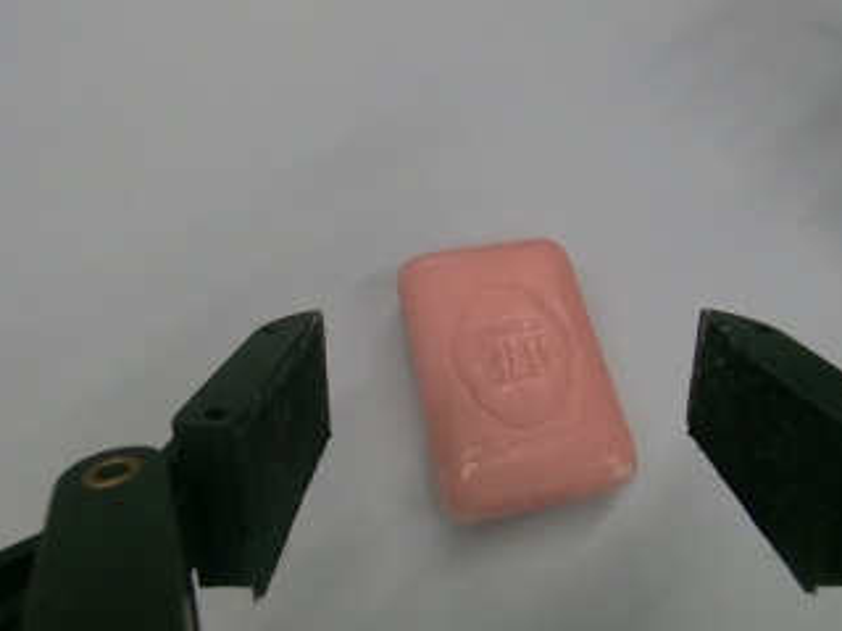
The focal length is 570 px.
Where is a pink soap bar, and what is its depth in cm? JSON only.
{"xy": [532, 450], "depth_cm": 14.3}
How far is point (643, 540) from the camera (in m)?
0.160
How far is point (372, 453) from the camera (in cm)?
16.8
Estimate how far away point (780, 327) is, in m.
0.192
